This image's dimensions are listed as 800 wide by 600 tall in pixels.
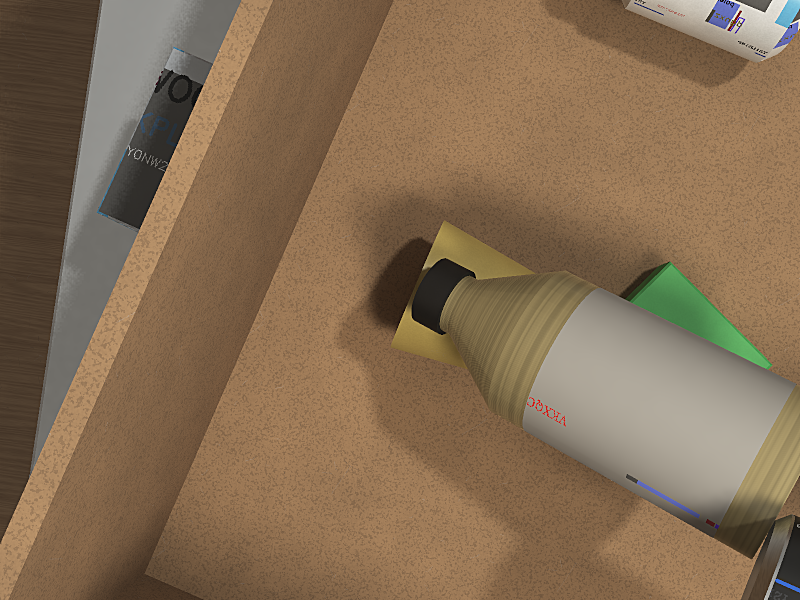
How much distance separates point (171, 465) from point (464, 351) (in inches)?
5.70

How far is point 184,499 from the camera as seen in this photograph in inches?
19.92

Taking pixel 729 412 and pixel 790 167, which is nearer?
pixel 729 412

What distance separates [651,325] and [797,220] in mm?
176

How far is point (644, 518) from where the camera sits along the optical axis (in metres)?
0.505

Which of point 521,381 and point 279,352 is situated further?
point 279,352

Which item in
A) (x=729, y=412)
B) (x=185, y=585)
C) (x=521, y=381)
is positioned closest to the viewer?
(x=729, y=412)

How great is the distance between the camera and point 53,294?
4.582 feet

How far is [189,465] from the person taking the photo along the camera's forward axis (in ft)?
1.644

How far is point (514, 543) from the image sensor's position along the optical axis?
504 mm

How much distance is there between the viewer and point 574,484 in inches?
19.91

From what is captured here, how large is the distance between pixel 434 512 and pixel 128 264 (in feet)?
0.848

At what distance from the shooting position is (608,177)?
0.515 m

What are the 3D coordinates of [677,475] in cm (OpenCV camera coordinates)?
(9.9, 6.3, 36.2)

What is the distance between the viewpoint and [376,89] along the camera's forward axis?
51.8 cm

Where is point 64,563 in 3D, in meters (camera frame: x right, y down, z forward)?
(-0.111, 0.087, 0.336)

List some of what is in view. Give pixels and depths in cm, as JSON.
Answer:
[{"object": "bottle", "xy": [626, 394], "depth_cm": 36.8}]

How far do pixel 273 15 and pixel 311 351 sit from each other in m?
0.232
